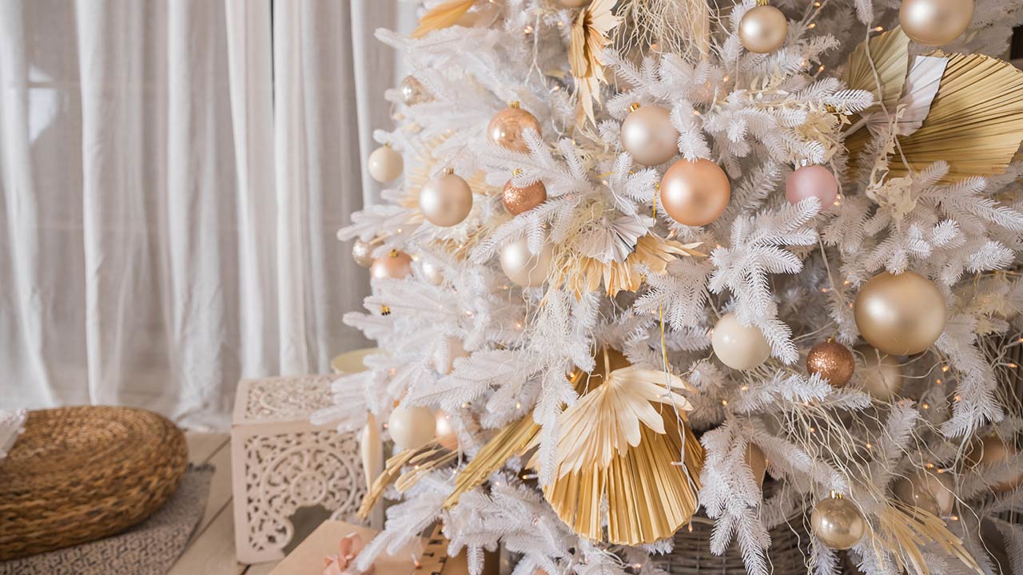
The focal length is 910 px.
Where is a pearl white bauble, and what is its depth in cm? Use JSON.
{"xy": [650, 135], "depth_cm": 102.6}
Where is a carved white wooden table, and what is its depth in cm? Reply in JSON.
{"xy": [287, 461], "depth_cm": 163.7}
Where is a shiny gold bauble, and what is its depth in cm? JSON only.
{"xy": [899, 313], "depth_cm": 100.2}
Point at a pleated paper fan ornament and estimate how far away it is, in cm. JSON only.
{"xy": [627, 461], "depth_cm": 111.1}
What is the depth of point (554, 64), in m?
1.24
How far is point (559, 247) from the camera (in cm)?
110.9
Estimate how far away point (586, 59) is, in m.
1.13
